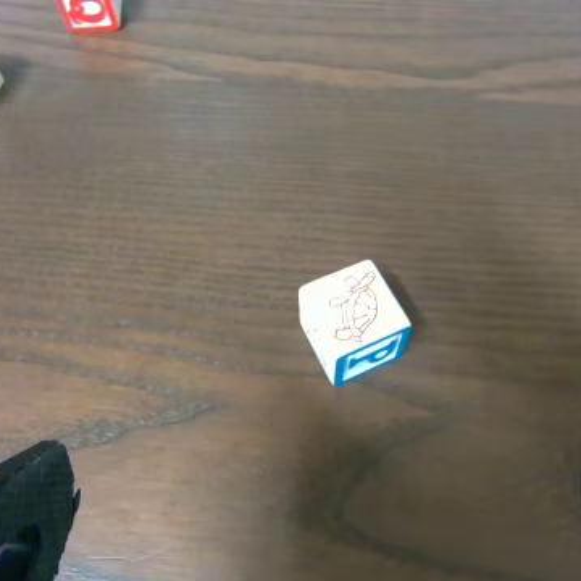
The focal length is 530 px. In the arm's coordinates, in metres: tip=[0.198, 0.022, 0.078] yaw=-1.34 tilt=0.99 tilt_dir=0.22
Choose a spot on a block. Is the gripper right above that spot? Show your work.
Block: pixel (354, 321)
Going straight down, the gripper lands at: (316, 542)
Offset right in the picture ≈ 0.012 m
Offset up in the picture ≈ 0.066 m
Picture right, in the arm's axes = (cos(yaw), sin(yaw)) = (cos(-1.34), sin(-1.34)) = (0.229, -0.973)
Picture up, in the arm's axes = (-sin(yaw), cos(yaw)) = (0.973, 0.229)
Move = offset right × picture right + offset up × picture up = 0.012 × (0.229, -0.973) + 0.066 × (0.973, 0.229) = (0.067, 0.003) m
New position = tip + move = (0.198, 0.022) + (0.067, 0.003) = (0.265, 0.025) m
Distance to move = √(0.067² + 0.003²) = 0.067 m
Lined up (within 0.02 m)? 0.067 ≥ 0.02, so no
